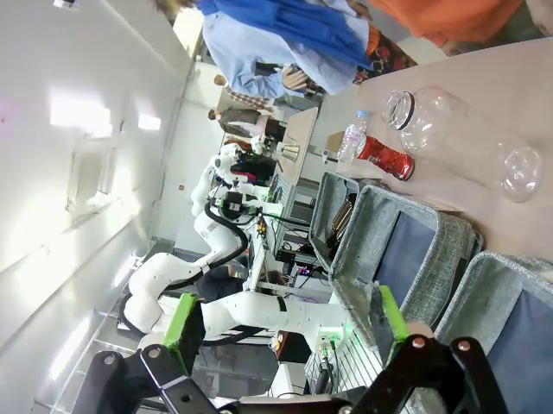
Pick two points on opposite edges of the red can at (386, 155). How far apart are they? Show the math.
Physical size ≈ 4.5 cm
Edge pixels: (380, 168), (390, 148)
Size in the image = √((390 − 380)² + (168 − 148)²) = 22 px
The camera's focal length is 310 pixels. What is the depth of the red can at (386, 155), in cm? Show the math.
Depth = focal length × physical size ÷ size in the image = 310 × 4.5 ÷ 22 = 63.4 cm
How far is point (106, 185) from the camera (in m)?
3.291
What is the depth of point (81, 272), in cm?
299.7
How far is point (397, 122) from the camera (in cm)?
29.7
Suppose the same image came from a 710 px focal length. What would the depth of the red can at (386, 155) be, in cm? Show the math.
Depth = focal length × physical size ÷ size in the image = 710 × 4.5 ÷ 22 = 145.2 cm
